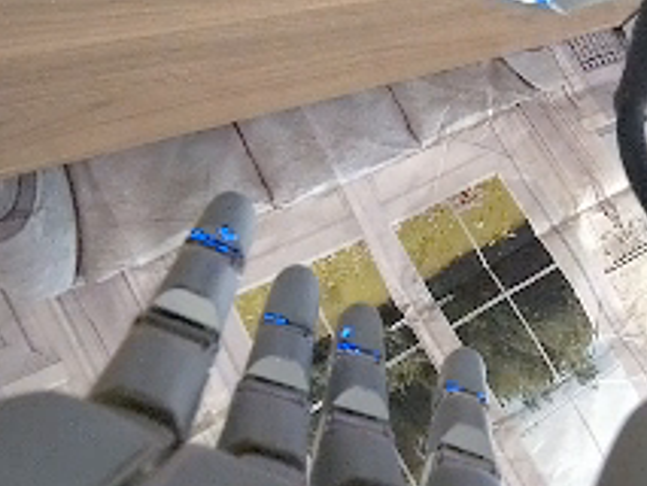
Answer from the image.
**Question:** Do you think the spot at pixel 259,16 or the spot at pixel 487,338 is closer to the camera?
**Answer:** The spot at pixel 259,16

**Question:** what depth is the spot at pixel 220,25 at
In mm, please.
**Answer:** ~579 mm

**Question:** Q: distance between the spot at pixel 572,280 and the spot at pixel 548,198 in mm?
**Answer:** ~101 mm

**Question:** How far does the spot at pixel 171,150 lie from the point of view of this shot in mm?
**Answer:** ~731 mm

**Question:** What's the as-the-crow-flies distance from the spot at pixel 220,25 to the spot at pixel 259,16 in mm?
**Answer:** ~32 mm

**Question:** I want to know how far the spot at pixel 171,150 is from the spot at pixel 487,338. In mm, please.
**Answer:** ~367 mm

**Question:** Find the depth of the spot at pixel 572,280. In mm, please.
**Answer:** ~744 mm

